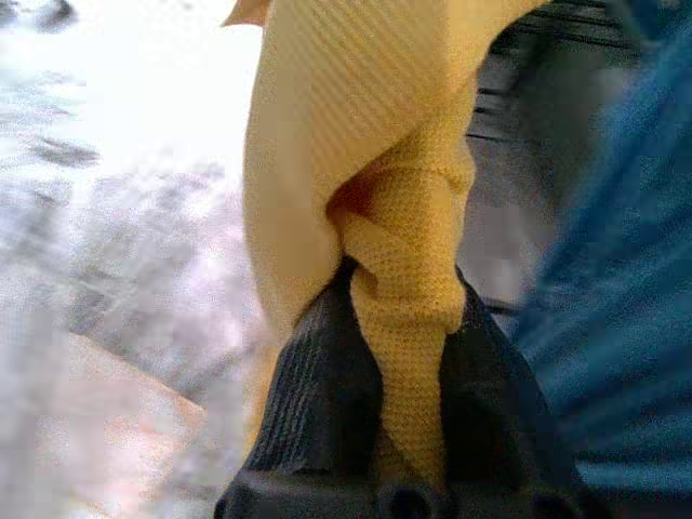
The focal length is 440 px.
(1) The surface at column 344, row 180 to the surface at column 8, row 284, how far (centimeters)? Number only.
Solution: 103.6
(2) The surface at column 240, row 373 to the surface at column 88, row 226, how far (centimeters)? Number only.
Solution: 49.0
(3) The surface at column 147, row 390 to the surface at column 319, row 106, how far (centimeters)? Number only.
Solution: 83.0
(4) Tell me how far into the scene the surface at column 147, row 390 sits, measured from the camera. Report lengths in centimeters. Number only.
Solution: 76.8
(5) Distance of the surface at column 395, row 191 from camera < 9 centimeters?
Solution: yes
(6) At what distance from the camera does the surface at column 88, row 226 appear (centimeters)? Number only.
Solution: 95.8
